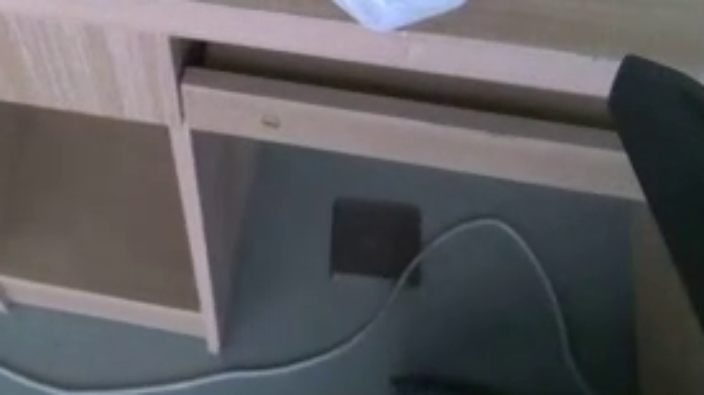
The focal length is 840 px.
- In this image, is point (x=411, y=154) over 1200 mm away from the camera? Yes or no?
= No.
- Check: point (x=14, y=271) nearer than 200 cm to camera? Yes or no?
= Yes.
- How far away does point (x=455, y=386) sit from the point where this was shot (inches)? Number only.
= 38.3
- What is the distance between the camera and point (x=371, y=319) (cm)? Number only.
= 99.9
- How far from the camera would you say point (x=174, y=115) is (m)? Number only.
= 0.478
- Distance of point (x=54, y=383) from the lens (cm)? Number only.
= 92.3
